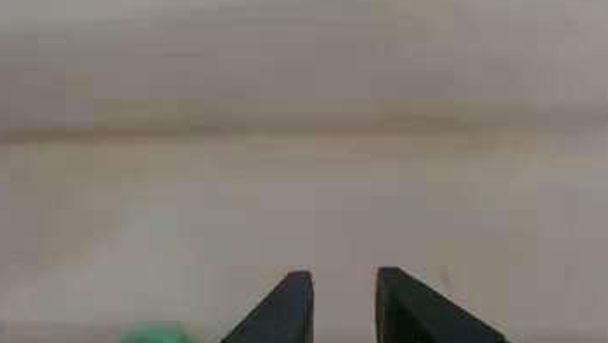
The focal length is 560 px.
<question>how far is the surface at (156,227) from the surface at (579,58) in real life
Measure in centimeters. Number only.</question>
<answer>11</answer>
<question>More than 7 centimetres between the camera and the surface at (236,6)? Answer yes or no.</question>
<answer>yes</answer>
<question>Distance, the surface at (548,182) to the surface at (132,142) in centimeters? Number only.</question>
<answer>10</answer>
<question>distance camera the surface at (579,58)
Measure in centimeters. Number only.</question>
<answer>12</answer>
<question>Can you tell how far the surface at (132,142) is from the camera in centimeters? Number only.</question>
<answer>14</answer>
